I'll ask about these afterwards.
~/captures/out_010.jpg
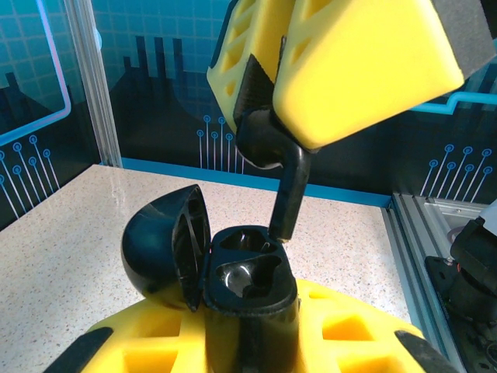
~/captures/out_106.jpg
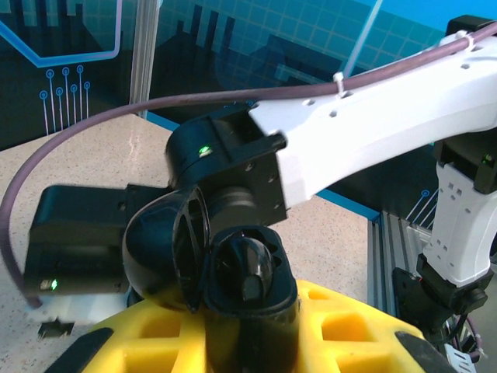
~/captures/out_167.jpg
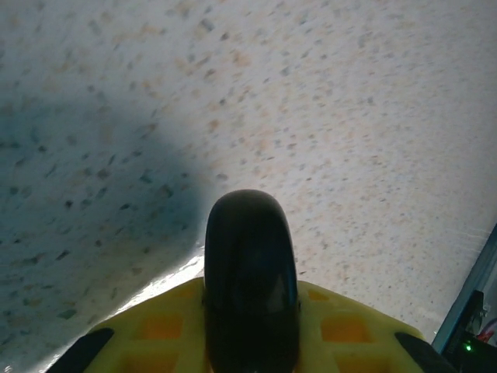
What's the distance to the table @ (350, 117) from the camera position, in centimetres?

16.2 centimetres.

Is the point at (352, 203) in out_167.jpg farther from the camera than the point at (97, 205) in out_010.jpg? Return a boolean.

False

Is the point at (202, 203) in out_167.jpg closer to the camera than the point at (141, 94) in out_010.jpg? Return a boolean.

True

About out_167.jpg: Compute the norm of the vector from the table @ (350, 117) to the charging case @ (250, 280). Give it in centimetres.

12.9 centimetres.

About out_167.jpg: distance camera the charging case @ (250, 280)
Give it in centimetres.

5.9 centimetres.

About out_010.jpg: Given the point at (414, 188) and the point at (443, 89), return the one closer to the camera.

The point at (443, 89).

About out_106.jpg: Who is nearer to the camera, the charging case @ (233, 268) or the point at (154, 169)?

The charging case @ (233, 268).

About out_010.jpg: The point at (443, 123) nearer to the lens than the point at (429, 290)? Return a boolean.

False

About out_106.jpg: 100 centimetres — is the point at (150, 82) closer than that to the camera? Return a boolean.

True

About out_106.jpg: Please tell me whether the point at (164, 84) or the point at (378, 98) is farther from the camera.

The point at (164, 84).

